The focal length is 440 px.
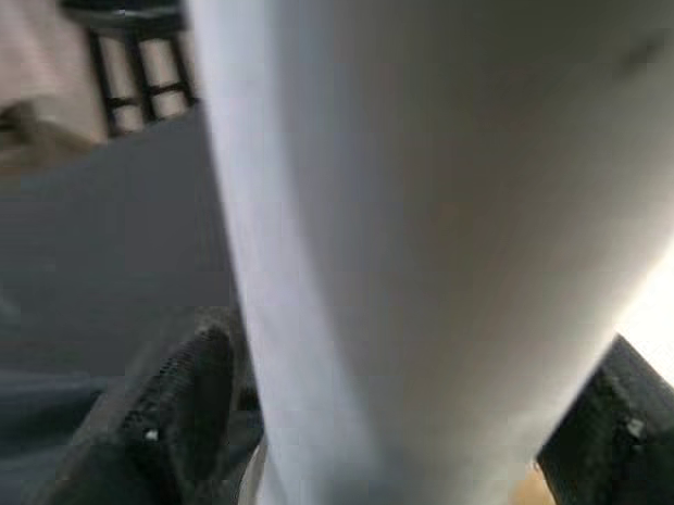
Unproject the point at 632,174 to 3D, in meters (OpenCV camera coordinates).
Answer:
(0.031, -0.008, 0.047)

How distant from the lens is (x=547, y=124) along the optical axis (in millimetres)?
44

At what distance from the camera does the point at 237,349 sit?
0.281ft

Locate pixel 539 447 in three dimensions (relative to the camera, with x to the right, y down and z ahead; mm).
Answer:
(33, 32, 73)

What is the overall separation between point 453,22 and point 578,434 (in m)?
0.06

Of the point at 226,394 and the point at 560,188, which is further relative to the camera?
the point at 226,394

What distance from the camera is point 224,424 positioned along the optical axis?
3.03 inches

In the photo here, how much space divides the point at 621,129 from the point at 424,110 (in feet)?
0.07

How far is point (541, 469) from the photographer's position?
0.07 meters

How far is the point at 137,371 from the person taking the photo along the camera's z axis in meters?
0.07

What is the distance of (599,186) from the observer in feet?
0.15

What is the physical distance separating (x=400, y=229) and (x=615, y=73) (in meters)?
0.03

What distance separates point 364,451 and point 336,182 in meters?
0.04

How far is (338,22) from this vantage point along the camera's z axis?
0.04m

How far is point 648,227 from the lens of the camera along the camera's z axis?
50mm

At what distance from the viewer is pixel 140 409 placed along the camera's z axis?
6.1 cm

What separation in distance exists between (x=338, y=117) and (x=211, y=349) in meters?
0.05

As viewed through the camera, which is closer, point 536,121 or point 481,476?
point 536,121

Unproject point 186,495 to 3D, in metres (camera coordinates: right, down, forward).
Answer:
(-0.022, 0.036, 0.064)

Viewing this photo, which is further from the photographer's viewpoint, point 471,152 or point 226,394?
point 226,394
